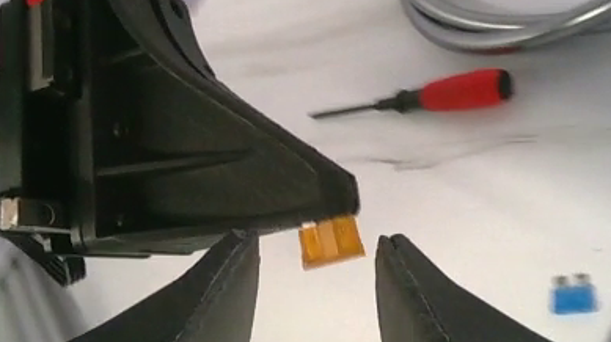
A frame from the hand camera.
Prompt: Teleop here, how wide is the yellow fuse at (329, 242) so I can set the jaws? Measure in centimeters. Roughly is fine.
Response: 1 centimeter

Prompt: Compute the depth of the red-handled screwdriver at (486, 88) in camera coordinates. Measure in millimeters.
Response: 356 millimeters

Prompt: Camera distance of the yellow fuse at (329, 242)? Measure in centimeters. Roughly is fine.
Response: 18 centimeters

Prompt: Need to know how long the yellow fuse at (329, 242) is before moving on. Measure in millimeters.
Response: 17 millimeters

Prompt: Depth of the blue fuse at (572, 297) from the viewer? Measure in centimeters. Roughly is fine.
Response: 30 centimeters

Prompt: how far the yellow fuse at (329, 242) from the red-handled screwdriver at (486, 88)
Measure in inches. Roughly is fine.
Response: 8 inches

